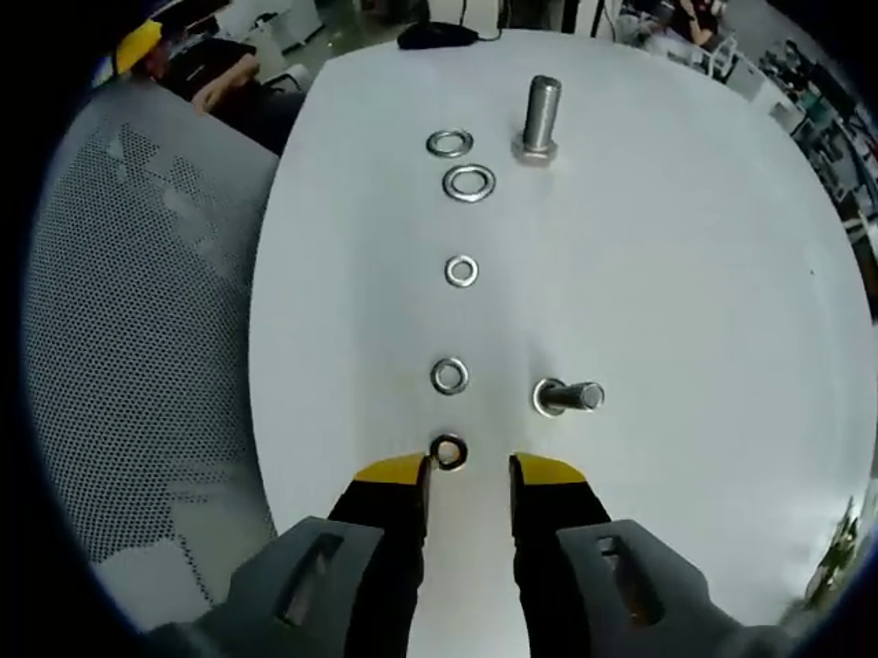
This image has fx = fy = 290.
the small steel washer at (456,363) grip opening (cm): 1.9
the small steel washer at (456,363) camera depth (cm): 15.0
